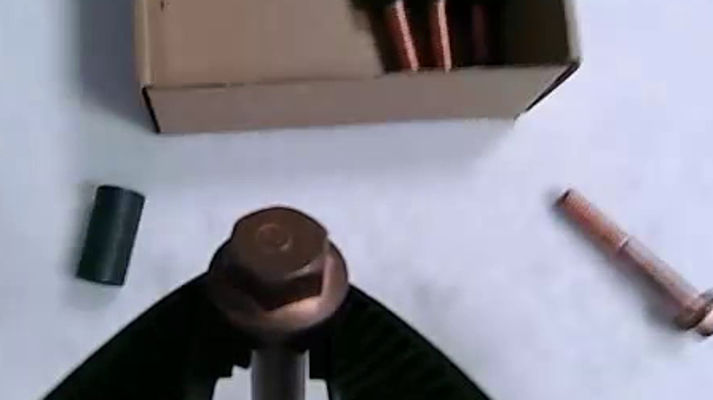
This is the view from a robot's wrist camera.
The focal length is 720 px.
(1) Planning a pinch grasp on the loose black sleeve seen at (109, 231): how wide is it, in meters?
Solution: 0.019 meters
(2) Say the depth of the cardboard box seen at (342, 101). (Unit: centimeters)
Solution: 28.7 centimeters
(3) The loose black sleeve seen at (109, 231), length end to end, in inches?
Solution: 1.5 inches
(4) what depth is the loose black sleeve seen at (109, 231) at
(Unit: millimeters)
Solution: 285 millimeters
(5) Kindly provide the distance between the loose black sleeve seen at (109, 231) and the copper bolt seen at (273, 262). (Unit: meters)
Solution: 0.188 meters
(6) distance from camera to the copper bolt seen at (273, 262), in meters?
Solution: 0.113 meters
